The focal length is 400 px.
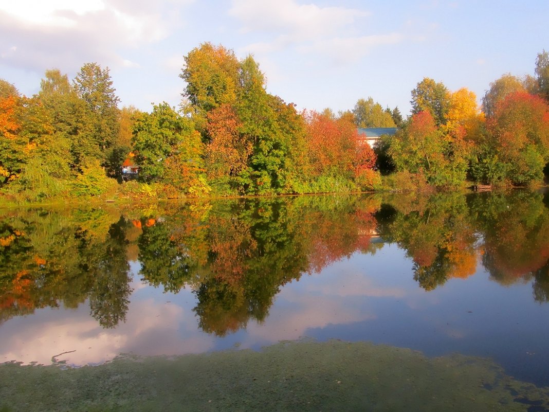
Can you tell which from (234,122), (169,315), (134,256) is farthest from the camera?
(234,122)

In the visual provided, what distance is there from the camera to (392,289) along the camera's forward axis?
26.9 ft

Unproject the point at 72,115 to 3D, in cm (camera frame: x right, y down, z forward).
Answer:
(-1854, -827, 3653)

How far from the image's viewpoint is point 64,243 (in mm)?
14453

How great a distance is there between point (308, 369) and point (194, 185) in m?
31.0

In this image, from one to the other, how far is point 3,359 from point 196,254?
20.8 feet

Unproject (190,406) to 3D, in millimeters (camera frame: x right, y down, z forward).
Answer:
(-875, 2094, 4164)

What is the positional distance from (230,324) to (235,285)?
6.37 ft

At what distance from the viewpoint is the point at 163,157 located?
1347 inches

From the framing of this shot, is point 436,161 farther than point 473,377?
Yes

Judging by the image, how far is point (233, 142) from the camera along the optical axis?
3522 centimetres

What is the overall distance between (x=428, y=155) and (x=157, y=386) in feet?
132

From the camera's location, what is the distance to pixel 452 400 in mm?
4129

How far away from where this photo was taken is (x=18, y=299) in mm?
8352

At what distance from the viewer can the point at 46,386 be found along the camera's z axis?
4.73m

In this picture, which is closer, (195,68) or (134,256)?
(134,256)

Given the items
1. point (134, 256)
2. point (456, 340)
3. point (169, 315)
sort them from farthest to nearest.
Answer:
point (134, 256) → point (169, 315) → point (456, 340)

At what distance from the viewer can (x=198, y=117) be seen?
124 feet

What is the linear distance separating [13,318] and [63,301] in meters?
0.97

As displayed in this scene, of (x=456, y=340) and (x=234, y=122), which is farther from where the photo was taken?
(x=234, y=122)

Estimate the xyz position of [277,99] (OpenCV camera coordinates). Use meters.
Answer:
(0.25, -9.55, 35.69)

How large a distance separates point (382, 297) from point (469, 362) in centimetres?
284

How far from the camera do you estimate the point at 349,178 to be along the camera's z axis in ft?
133
